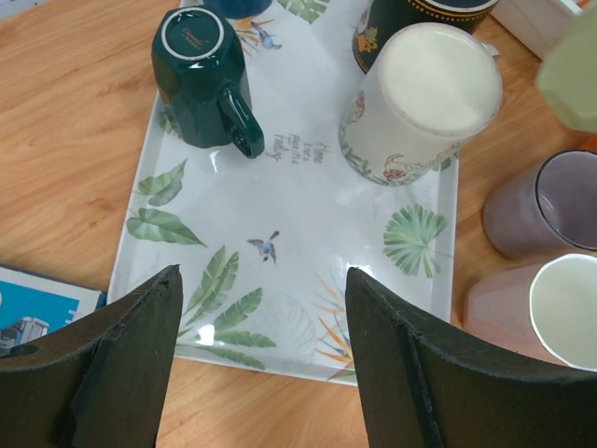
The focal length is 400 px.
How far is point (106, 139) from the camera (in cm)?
40.4
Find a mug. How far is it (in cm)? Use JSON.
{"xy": [197, 50], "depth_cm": 29.8}
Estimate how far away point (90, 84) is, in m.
0.416
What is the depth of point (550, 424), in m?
0.049
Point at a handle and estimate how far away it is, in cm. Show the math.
Location: (241, 125)
Endpoints: (222, 90), (258, 155)
Apparent size = √((258 − 222)² + (155 − 90)²) = 74 px
True size ≈ 6.6 cm
Depth = focal length × true size / apparent size = 400 × 6.6 / 74 = 35.7 cm
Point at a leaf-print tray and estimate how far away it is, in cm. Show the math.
Location: (266, 223)
Endpoints: (141, 158), (455, 210)
Apparent size = √((455 − 141)² + (210 − 158)²) = 318 px
True size ≈ 30.8 cm
Depth = focal length × true size / apparent size = 400 × 30.8 / 318 = 38.7 cm
